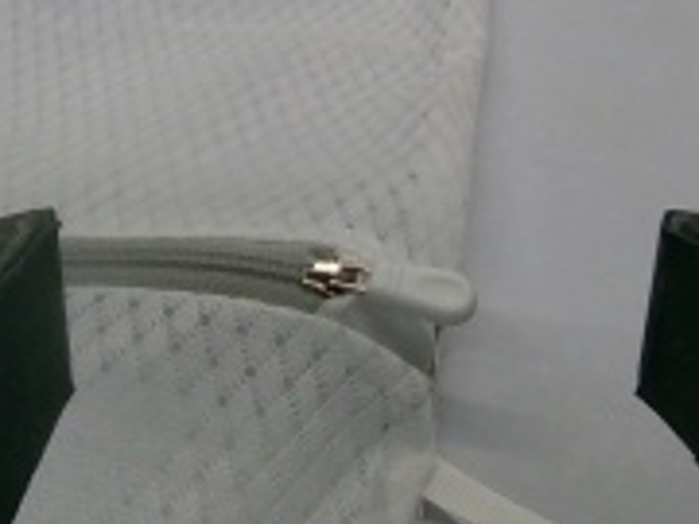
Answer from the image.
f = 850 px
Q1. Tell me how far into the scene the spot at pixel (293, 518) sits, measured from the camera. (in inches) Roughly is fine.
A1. 6 in

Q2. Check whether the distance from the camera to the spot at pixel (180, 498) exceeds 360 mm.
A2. no

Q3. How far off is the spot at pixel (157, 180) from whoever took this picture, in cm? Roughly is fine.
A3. 21 cm

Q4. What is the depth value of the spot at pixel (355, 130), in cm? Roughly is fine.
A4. 22 cm

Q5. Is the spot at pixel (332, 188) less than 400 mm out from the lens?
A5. yes

